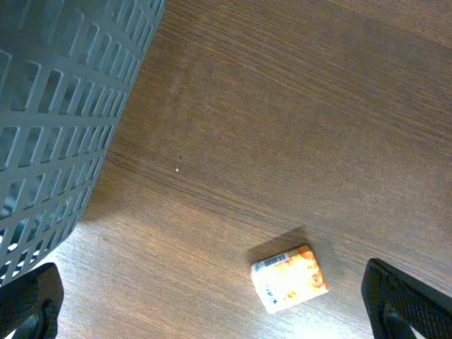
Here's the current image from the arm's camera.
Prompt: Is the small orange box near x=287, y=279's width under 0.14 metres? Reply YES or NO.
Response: YES

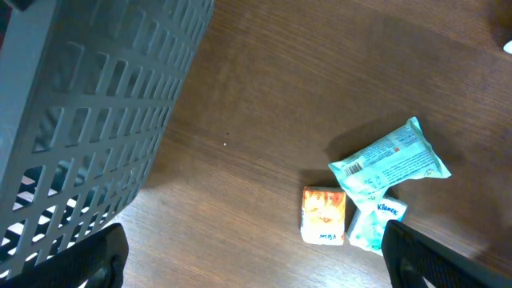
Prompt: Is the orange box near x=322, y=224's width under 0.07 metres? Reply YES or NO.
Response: YES

